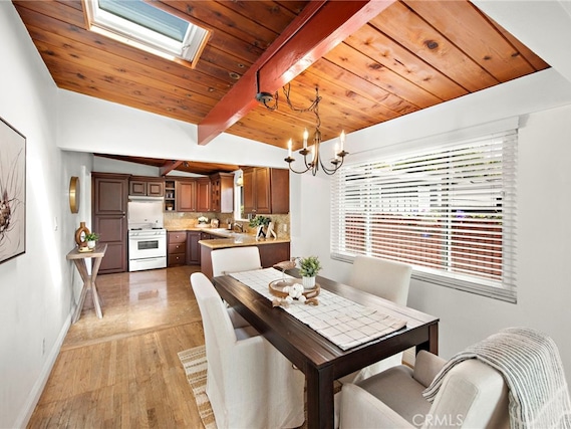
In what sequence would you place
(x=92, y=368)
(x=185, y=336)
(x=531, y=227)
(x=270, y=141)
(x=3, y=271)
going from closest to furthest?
(x=3, y=271) → (x=531, y=227) → (x=92, y=368) → (x=185, y=336) → (x=270, y=141)

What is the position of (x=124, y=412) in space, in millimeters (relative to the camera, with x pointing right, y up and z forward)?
(-1071, -1314, 1677)

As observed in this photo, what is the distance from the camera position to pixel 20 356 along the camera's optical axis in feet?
4.87

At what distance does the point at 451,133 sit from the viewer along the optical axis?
2.12m

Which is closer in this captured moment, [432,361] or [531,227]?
[432,361]

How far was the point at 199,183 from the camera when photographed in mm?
6270

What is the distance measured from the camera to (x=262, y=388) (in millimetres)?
1527

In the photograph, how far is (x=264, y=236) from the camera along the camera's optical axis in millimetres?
4226

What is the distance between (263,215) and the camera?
4.81 meters

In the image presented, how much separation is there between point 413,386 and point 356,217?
1.90m

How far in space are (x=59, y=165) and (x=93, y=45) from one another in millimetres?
1452

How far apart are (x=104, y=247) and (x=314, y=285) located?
3.03m

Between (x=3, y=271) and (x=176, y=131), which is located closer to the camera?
(x=3, y=271)

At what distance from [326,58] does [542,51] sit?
3.42ft

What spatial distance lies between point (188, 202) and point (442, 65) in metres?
5.64

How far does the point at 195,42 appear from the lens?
1755 millimetres

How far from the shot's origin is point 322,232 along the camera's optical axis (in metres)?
3.45

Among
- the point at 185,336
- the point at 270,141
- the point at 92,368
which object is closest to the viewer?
the point at 92,368

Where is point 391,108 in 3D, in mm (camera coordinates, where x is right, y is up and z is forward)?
(914, 922, 2306)

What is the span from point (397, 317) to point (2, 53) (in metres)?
2.59

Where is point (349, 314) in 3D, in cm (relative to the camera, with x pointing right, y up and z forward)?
(37, -59, 154)

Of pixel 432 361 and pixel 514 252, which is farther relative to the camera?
pixel 514 252

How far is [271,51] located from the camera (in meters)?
1.68
